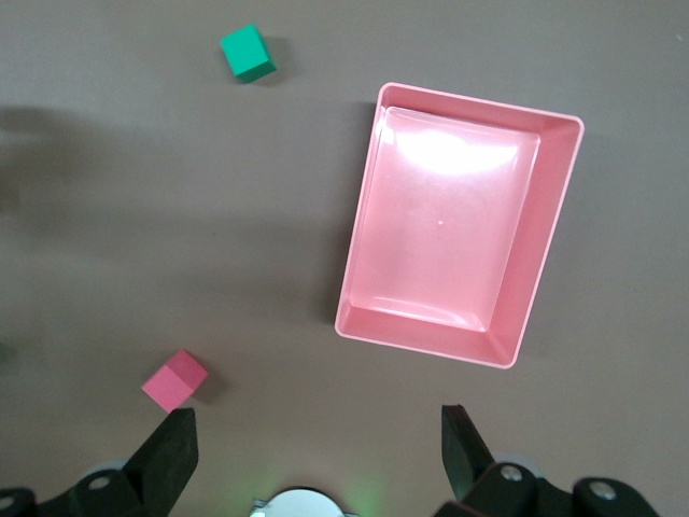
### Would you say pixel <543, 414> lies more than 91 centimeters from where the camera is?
Nope

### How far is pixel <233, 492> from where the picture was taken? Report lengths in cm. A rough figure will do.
Around 73 centimeters

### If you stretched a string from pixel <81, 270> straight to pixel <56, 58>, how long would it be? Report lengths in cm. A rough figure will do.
Around 32 centimeters

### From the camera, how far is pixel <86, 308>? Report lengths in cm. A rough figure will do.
Around 67 centimeters

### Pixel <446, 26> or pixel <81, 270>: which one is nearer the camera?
Pixel <446, 26>

